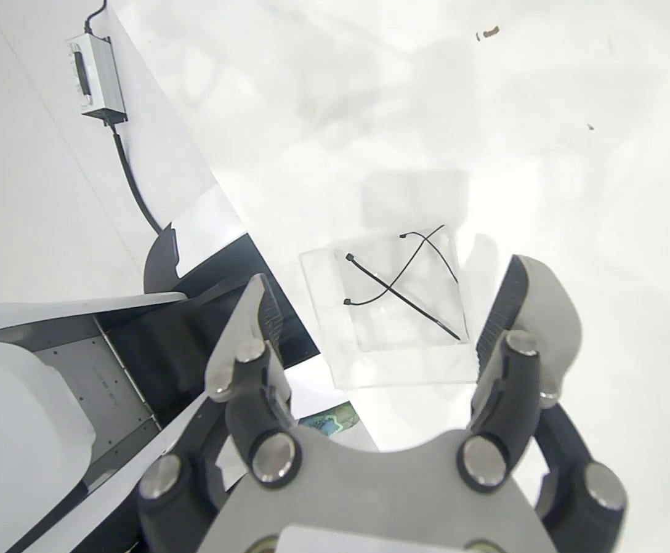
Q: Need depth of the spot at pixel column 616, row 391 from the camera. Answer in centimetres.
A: Estimated at 14.7 cm.
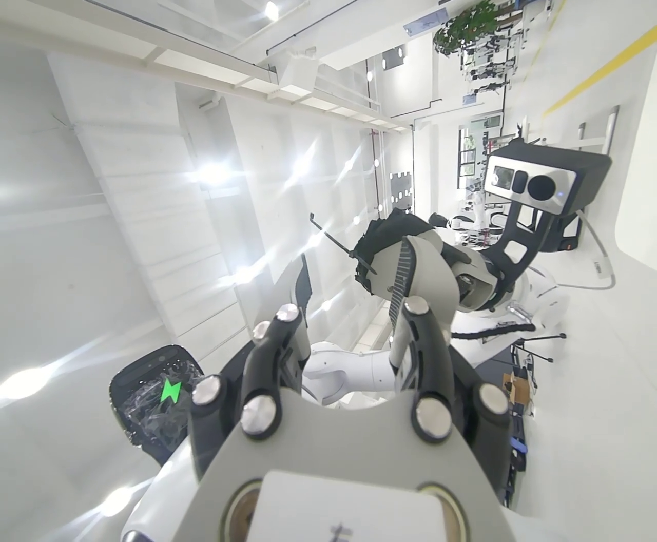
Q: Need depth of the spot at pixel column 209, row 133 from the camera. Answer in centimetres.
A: Estimated at 336.3 cm.
